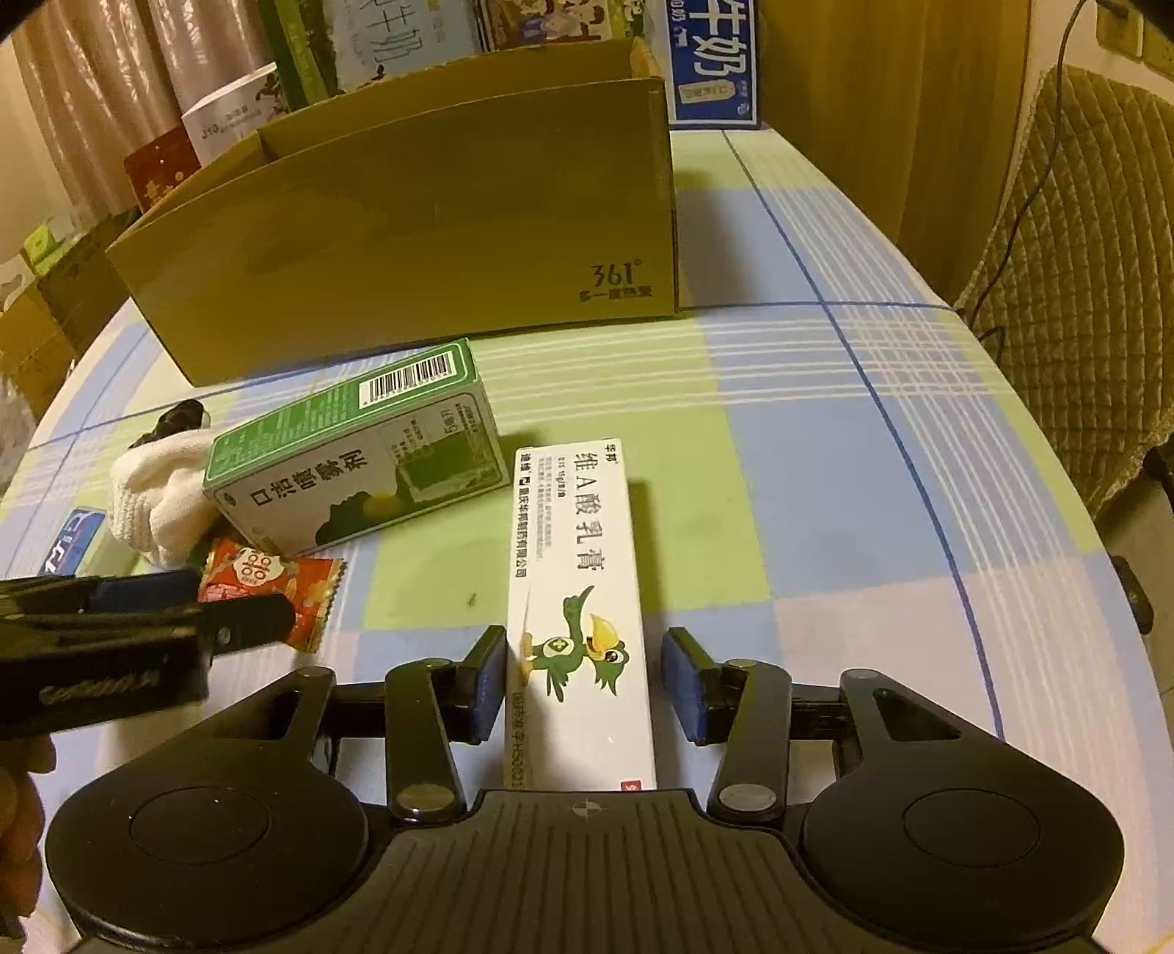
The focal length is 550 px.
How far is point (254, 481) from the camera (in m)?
0.178
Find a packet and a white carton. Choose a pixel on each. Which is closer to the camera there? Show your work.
Packet: at (234, 571), depth ≈ 19.1 cm
White carton: at (580, 730), depth ≈ 11.7 cm
Comparison: 11.7 < 19.1
Closer: white carton
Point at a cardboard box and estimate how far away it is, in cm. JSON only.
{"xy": [495, 190], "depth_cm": 21.5}
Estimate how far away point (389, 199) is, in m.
0.215
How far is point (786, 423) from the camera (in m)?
0.225
